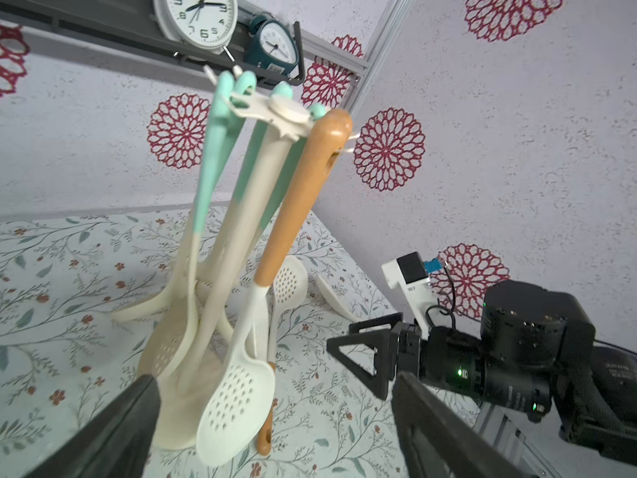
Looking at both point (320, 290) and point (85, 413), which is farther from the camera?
point (320, 290)

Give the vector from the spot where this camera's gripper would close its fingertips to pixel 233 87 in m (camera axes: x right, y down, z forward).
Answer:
(-0.038, -0.136, 0.060)

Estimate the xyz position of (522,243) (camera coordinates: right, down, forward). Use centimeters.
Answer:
(41.6, 0.8, 61.9)

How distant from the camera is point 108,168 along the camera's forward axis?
49.2 cm

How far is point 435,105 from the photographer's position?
684 mm

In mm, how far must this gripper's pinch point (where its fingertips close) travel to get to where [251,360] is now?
207

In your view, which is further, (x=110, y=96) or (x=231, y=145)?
(x=110, y=96)

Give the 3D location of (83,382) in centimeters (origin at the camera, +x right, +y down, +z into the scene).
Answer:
(-31.9, 18.3, 32.3)

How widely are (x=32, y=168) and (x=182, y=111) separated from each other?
0.28 metres

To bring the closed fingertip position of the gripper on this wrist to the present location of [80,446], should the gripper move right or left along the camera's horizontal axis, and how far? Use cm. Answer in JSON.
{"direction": "left", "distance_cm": 3.6}

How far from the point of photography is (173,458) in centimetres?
32.0

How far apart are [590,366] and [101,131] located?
2.312 feet

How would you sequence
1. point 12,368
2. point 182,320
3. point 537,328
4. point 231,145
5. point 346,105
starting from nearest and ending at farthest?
point 231,145, point 537,328, point 182,320, point 12,368, point 346,105

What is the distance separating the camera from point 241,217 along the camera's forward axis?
0.19 metres

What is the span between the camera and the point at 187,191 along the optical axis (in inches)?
25.52

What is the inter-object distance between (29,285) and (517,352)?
63.3cm

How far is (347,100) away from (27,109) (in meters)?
0.72

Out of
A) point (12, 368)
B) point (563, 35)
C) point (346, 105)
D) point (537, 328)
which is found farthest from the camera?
point (346, 105)

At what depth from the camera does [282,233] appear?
181 mm

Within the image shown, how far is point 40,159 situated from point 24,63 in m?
0.15

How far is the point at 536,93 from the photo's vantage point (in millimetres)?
571

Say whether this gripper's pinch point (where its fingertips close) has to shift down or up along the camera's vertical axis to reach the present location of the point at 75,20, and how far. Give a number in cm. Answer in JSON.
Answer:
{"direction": "up", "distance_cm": 28.7}

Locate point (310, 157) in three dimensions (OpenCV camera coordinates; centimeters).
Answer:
(-0.6, -4.4, 15.2)

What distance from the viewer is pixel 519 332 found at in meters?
0.25

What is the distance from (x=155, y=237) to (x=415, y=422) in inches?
23.18

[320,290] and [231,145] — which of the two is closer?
[231,145]

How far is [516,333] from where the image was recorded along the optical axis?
25.5cm
